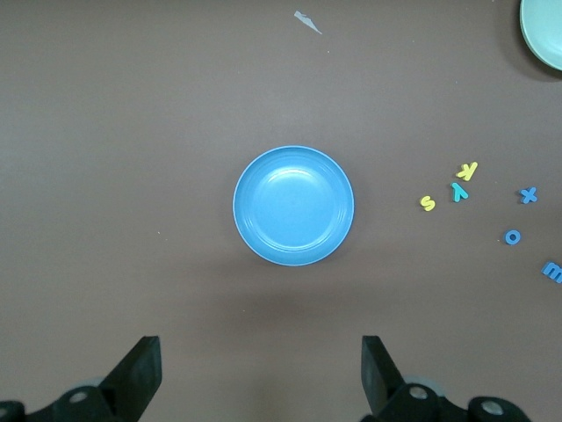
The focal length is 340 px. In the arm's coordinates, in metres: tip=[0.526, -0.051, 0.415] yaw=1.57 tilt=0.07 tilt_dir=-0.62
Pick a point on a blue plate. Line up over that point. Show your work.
Blue plate: pixel (292, 205)
Going straight down, the gripper lands at: (287, 216)
Gap right in the picture ≈ 0.010 m
Gap up in the picture ≈ 0.019 m
Picture right, in the arm's axes = (cos(yaw), sin(yaw)) = (cos(1.57), sin(1.57)) = (0.001, 1.000)
Picture up, in the arm's axes = (-sin(yaw), cos(yaw)) = (-1.000, 0.001)
Move = gap right * picture right + gap up * picture up = 0.010 * (0.001, 1.000) + 0.019 * (-1.000, 0.001) = (-0.019, 0.010) m
Target = tip + move = (0.526, -0.051) + (-0.019, 0.010) = (0.507, -0.041) m
Distance to move = sqrt((-0.019)^2 + 0.010^2) = 0.021 m
Lined up already (within 0.02 m)? 0.021 >= 0.02, so no
